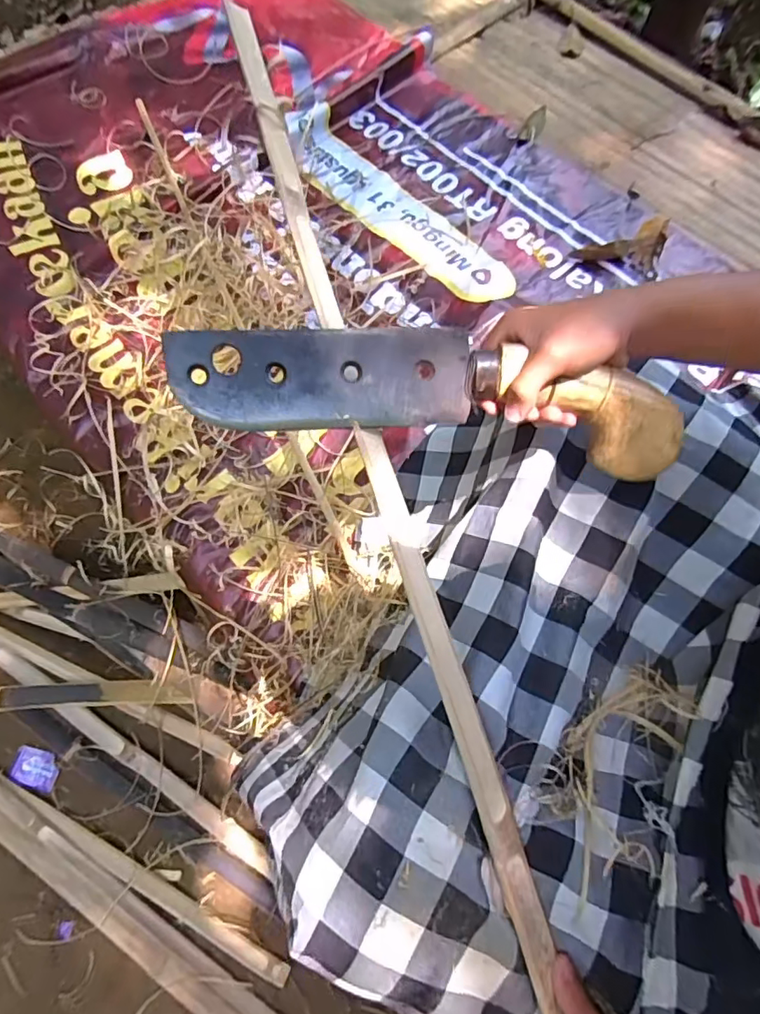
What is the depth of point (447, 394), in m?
0.376
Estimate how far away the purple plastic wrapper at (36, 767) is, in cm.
94.0
